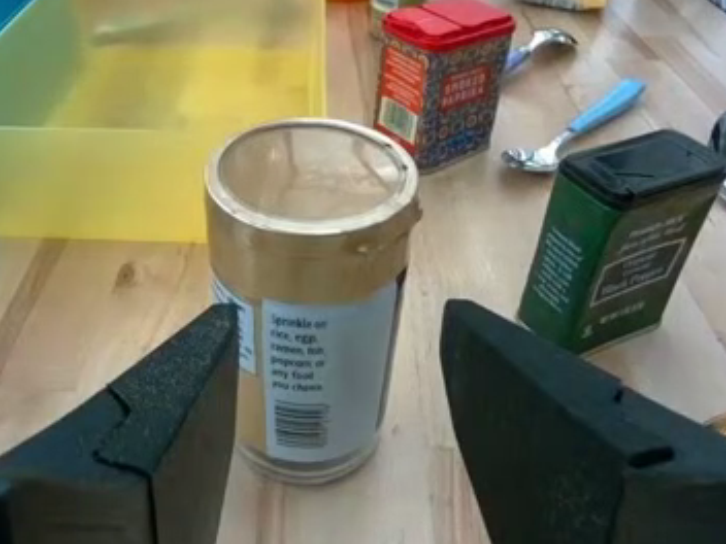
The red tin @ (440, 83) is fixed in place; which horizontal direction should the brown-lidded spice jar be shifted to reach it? right
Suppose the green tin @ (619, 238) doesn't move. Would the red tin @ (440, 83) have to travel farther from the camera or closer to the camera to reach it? closer
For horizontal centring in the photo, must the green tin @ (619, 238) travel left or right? left
